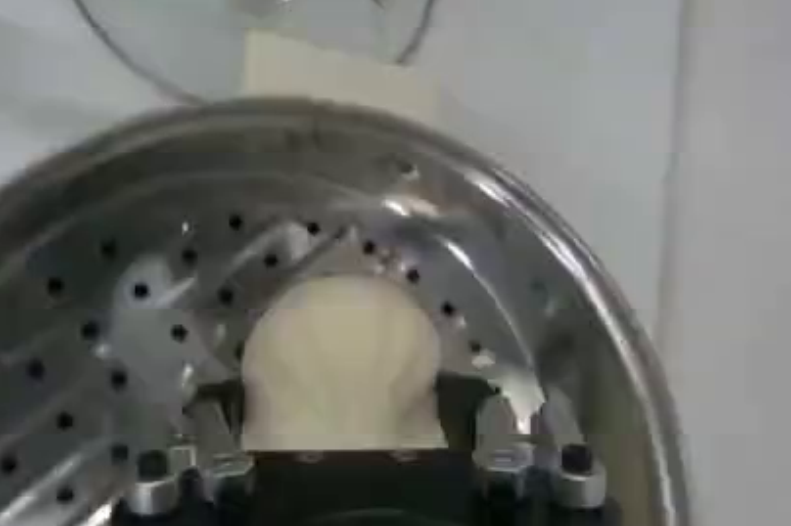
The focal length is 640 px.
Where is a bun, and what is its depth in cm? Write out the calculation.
Position in the image: (331, 366)
Edges: (241, 362), (439, 362)
Size in pixels = 439 - 241 = 198 px
Physical size ~ 6.1 cm
Depth = focal length * physical size / size in pixels = 640 * 6.1 / 198 = 19.7 cm
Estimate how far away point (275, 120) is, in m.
0.214
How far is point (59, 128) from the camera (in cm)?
41.3
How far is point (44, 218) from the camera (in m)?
0.226
